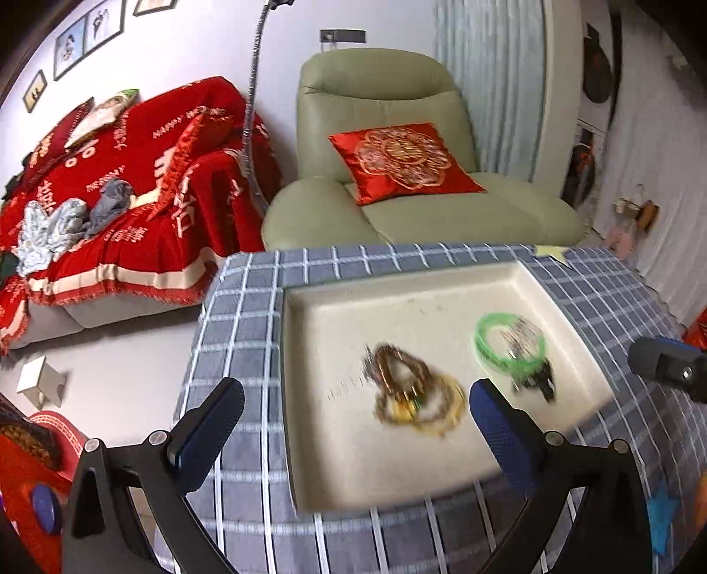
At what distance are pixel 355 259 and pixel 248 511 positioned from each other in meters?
0.31

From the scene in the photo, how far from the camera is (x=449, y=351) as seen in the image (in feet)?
0.80

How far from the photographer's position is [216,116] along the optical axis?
915 millimetres

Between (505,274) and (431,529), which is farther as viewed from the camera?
(505,274)

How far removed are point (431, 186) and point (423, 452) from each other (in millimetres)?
743

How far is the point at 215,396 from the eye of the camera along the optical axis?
0.276ft

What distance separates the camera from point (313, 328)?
0.878 feet

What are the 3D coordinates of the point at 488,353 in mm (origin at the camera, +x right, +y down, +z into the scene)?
(118, 46, 221)

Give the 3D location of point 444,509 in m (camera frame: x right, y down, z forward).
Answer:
(0.062, 0.147, 0.145)

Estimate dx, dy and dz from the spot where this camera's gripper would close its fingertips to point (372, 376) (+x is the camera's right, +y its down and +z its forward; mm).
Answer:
(14, 27, 91)

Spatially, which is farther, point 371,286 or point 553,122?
point 553,122

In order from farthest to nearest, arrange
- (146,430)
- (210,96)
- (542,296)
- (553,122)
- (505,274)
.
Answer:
1. (210,96)
2. (553,122)
3. (146,430)
4. (505,274)
5. (542,296)

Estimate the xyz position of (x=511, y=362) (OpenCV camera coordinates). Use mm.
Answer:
(136, 53, 210)

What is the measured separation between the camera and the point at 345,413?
8.00 inches

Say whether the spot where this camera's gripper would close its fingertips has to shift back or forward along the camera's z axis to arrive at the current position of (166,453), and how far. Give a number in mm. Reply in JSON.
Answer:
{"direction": "back", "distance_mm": 75}

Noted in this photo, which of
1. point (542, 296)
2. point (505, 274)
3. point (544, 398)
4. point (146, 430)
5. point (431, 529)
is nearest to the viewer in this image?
point (431, 529)

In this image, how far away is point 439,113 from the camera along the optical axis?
3.041 ft

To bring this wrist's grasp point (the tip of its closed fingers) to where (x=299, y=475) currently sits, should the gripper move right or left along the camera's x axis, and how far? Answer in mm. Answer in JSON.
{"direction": "left", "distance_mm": 38}

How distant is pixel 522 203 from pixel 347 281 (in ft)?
2.48

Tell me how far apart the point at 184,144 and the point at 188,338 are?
729 millimetres

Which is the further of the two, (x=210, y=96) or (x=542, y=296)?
(x=210, y=96)

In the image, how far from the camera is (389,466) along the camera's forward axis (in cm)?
17.1

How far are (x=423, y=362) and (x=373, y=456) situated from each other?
0.08m

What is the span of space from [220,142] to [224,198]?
332 mm

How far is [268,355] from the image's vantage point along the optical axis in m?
0.24

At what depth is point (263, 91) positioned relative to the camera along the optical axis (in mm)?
1057

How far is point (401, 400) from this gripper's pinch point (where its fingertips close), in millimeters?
85
